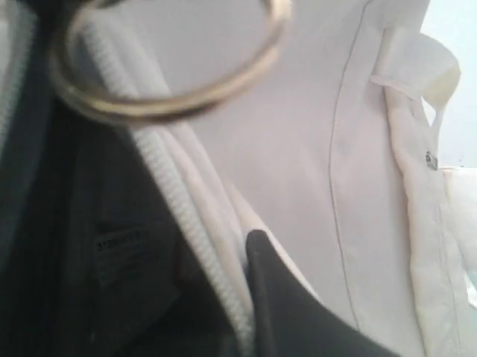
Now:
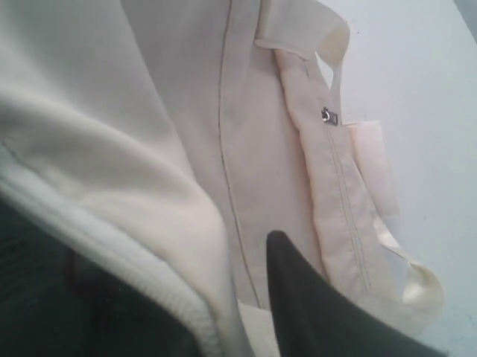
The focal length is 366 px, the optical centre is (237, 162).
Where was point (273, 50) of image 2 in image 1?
[383, 88]
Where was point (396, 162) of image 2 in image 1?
out of view
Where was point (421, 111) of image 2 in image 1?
out of view
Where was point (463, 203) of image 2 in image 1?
out of view
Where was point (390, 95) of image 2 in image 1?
out of view
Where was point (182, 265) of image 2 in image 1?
moved
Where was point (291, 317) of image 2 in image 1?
on the gripper
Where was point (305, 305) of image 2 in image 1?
on the gripper
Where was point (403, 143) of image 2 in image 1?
out of view
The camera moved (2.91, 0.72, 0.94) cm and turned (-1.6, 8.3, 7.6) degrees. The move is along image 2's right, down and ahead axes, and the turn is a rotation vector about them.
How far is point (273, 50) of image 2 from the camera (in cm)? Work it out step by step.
In image 1: (383, 88)
Lens distortion: small
Corrected for the turn = (383, 88) rotated by (1.6, -8.3, -7.6) degrees = (314, 66)
Disparity in x = 314 - 273 = 41 px
Pixels from centre = 314 - 237 = 77 px
Depth = (focal length * move right - pixels from centre * move ahead) / disparity = (366 * 2.91 - 77 * 0.94) / 41 = (1065.06 - 72.38) / 41 = 992.68 / 41 = 24.2 cm
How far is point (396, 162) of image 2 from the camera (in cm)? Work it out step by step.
In image 1: out of view, so can't triangulate
Depth ~ 46.3 cm
